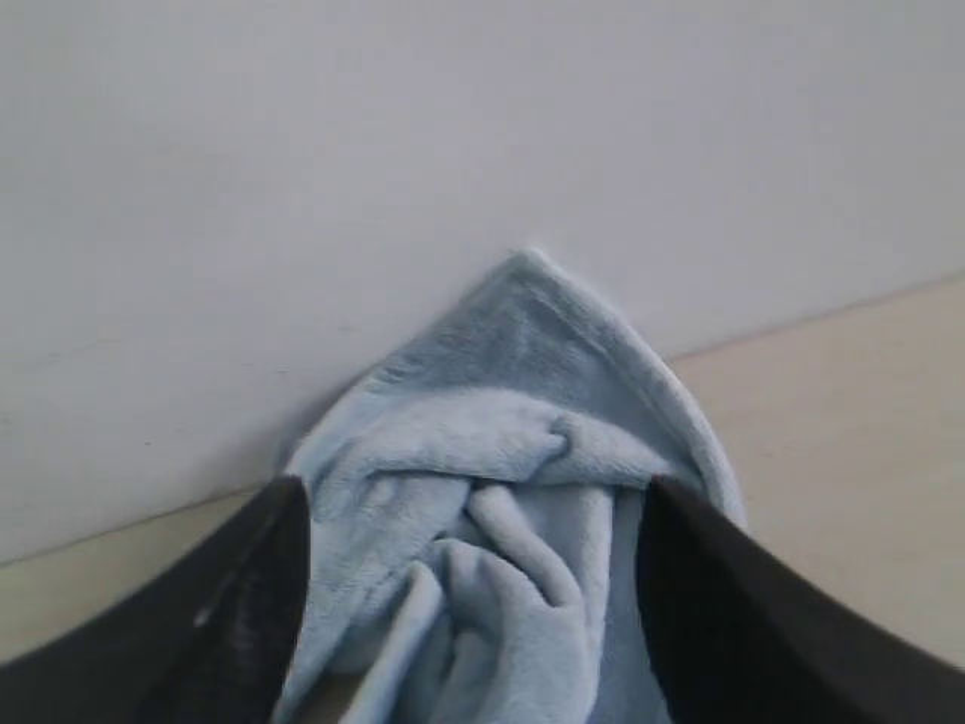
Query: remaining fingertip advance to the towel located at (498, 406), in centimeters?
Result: 29.5 cm.
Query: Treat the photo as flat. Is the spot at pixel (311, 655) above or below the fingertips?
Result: Below.
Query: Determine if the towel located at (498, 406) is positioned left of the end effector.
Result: Nope.
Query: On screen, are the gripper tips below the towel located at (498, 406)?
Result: Yep.
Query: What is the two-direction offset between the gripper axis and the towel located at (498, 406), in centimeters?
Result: Right by 1.5 cm, then down by 12.4 cm.
